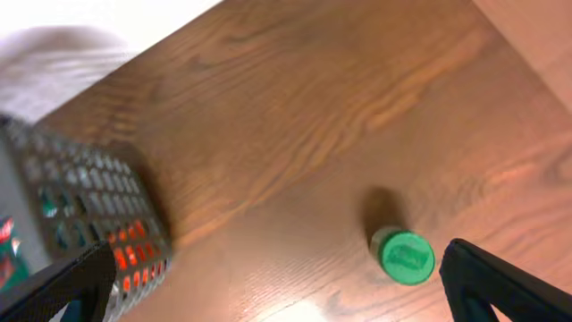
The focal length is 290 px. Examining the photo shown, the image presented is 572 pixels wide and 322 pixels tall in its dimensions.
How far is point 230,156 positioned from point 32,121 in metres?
0.39

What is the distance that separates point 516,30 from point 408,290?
44.1 centimetres

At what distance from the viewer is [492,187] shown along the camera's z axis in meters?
0.44

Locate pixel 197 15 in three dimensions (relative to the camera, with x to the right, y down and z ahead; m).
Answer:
(-0.159, -0.266, 0.533)

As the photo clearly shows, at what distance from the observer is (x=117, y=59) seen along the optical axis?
1.707 feet

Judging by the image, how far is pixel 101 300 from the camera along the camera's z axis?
8.9cm

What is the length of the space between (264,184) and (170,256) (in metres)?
0.19

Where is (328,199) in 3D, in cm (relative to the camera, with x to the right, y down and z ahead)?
(7.2, 6.3, 46.6)

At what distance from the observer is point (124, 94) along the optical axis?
0.53m

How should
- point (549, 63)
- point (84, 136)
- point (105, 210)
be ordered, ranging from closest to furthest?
point (105, 210) → point (549, 63) → point (84, 136)

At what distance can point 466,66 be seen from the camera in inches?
18.51

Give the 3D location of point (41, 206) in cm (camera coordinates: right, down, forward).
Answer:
(-20.1, 3.9, 23.9)

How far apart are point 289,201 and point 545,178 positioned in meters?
0.39

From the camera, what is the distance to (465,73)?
0.47 meters

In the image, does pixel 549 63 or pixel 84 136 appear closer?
pixel 549 63

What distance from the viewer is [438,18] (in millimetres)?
486

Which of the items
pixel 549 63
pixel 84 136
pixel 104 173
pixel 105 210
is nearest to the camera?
pixel 105 210

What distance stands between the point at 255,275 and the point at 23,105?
49.3 cm

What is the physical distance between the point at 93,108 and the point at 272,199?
0.37m

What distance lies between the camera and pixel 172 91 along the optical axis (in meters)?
0.52

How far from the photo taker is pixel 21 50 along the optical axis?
412 millimetres

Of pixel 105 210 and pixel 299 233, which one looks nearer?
pixel 105 210

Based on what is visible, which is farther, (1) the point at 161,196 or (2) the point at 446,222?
(1) the point at 161,196
